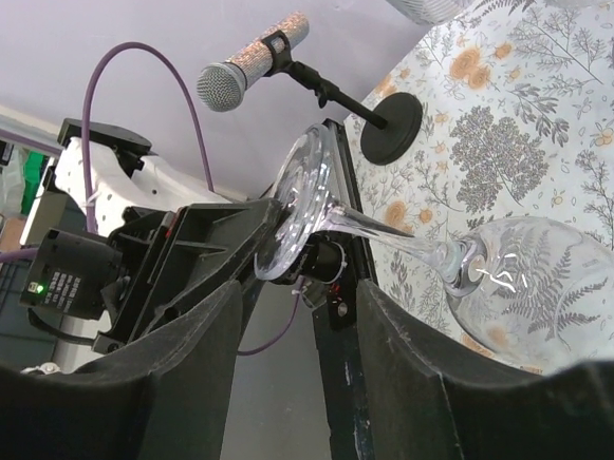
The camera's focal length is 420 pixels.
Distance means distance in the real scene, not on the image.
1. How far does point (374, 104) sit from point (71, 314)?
56.9 cm
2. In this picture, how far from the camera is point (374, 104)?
70.0 cm
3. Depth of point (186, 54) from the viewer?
66.9 cm
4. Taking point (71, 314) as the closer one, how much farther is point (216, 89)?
15.7 cm
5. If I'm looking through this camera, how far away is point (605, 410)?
3.2 cm
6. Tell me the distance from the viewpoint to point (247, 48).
48.3 cm
